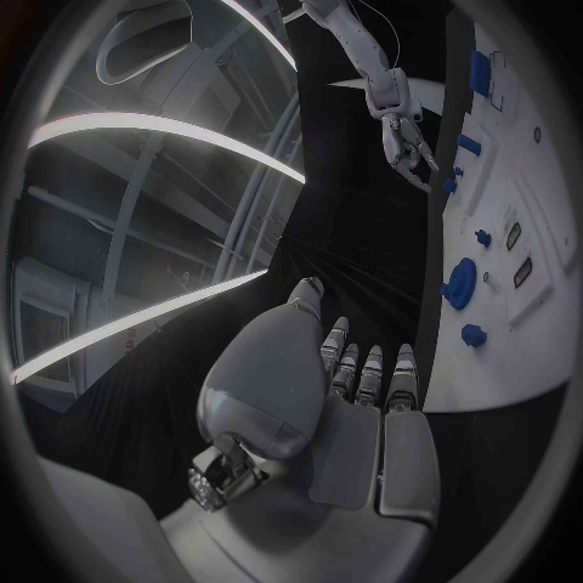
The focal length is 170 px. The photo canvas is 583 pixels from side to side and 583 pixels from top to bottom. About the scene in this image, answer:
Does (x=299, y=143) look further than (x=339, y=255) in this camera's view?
Yes

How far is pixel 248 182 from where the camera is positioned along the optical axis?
2649mm

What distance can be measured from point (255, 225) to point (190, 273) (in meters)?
1.350

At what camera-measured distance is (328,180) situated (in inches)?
62.33

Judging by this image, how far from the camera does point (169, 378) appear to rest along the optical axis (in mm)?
618

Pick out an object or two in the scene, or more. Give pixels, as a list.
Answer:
- board (549,148)

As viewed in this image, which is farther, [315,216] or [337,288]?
[315,216]

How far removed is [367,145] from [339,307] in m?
1.103

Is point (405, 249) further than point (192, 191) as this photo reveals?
No

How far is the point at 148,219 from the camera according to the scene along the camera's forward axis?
161.7cm

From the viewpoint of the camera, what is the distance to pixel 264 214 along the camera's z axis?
3.012 meters

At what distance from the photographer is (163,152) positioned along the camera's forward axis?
144.6cm

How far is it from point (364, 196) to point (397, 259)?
1.977 feet

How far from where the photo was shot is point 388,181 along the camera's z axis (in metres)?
1.191

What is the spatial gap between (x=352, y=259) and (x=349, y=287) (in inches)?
8.63

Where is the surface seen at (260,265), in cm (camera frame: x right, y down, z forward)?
(-66.6, -44.1, 326.3)

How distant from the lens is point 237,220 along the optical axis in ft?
8.465

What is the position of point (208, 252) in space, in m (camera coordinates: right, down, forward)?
(-1.409, -0.540, 2.495)
